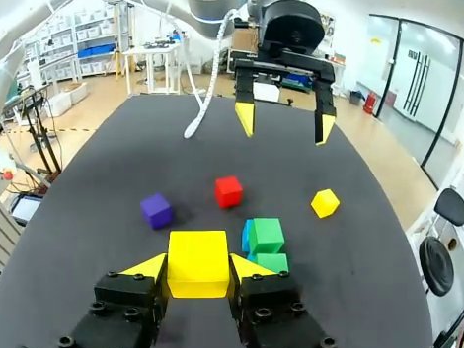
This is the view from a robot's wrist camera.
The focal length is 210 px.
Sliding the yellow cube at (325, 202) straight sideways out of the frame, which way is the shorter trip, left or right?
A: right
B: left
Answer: A
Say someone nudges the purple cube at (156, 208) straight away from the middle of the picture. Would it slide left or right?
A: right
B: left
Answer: B
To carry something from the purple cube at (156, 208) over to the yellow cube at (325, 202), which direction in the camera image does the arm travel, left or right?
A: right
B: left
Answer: A
